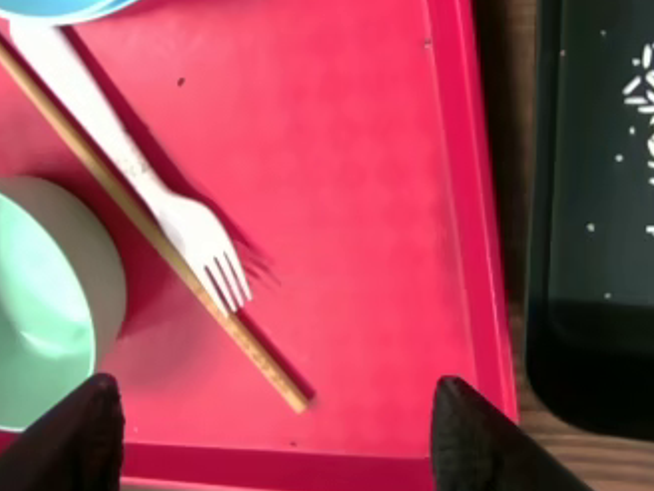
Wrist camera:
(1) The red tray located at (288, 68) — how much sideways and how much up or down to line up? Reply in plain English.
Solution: The sideways and vertical offset from the gripper's axis to the red tray located at (288, 68) is 0.4 centimetres to the right and 0.2 centimetres up.
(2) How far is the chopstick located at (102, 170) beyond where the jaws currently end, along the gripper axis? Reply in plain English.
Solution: Along the tool axis, the chopstick located at (102, 170) sits beyond the tool tip by 18.8 centimetres.
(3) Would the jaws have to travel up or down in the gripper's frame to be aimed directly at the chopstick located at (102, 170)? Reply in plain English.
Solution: For pointing at the chopstick located at (102, 170), the required vertical shift in the gripper's own frame is down.
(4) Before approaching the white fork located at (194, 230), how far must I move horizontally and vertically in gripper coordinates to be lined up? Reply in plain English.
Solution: The in-plane displacement from the gripper axis to the white fork located at (194, 230) amounts to 3.6 centimetres to the left and 6.8 centimetres down.
